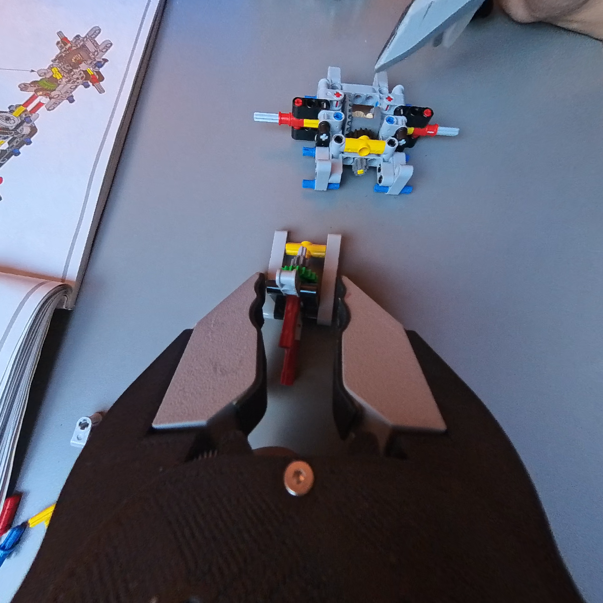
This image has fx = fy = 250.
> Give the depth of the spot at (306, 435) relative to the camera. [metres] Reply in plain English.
Close to 0.135 metres.
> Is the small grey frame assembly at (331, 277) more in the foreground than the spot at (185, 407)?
Nope.
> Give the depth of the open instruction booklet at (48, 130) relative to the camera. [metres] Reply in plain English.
Its depth is about 0.168 metres.
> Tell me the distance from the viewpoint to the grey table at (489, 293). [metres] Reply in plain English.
About 0.155 metres.
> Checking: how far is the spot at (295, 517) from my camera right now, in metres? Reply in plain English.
Looks like 0.045 metres.
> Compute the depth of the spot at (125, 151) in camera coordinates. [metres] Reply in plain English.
I'd estimate 0.174 metres.
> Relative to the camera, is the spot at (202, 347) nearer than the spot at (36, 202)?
Yep.
